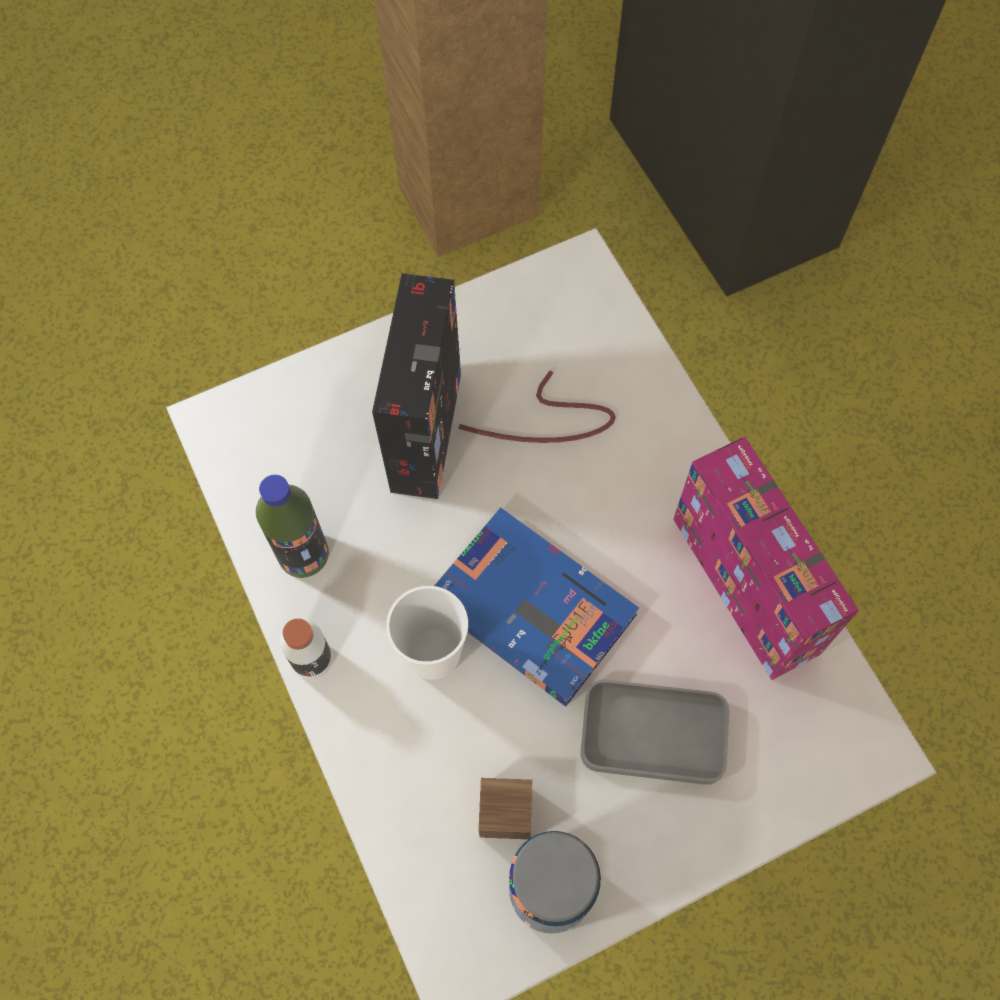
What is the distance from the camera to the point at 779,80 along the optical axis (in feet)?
6.667

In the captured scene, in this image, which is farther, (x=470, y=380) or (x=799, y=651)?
(x=470, y=380)

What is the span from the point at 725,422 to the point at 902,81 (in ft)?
2.352

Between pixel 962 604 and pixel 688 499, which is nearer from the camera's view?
pixel 688 499

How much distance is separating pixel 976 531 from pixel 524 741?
1425mm

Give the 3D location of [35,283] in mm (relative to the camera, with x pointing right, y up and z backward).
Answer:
(-1005, 468, -2627)

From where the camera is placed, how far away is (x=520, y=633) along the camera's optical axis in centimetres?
133.5

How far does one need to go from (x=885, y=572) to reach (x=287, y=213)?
1484 millimetres

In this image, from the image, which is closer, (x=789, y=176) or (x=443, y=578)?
(x=443, y=578)

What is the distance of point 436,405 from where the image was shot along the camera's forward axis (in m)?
1.291

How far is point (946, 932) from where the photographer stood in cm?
210.2

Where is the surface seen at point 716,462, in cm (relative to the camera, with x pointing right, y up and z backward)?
(22.5, 3.9, -126.2)

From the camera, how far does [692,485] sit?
1.296 meters

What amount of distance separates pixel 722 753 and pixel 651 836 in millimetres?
117

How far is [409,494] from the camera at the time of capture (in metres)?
1.423

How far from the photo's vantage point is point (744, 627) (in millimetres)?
1343

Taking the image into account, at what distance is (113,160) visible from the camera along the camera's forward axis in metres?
2.754

